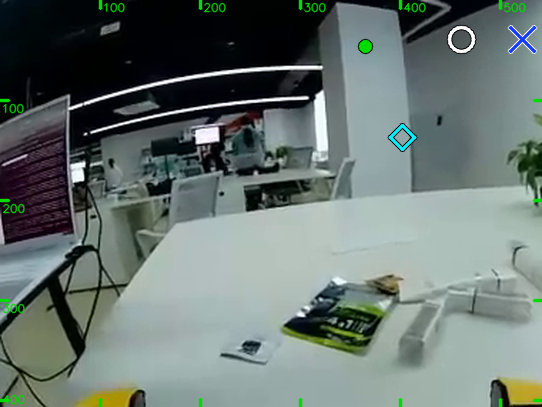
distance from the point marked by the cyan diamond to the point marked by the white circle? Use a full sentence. A straight line from the point marked by the cyan diamond to the point marked by the white circle would be 5.1 ft long.
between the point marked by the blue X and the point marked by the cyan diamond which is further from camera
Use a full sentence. Comparing how far the point marked by the blue X and the point marked by the cyan diamond are from the camera, the farther is the point marked by the cyan diamond.
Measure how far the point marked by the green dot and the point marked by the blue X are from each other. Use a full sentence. In the real scene, the point marked by the green dot and the point marked by the blue X are separated by 5.6 ft, point to point.
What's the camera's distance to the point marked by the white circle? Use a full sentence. The picture puts the point marked by the white circle at a depth of 8.9 ft.
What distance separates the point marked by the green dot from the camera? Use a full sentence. The camera is separated from the point marked by the green dot by 9.5 ft.
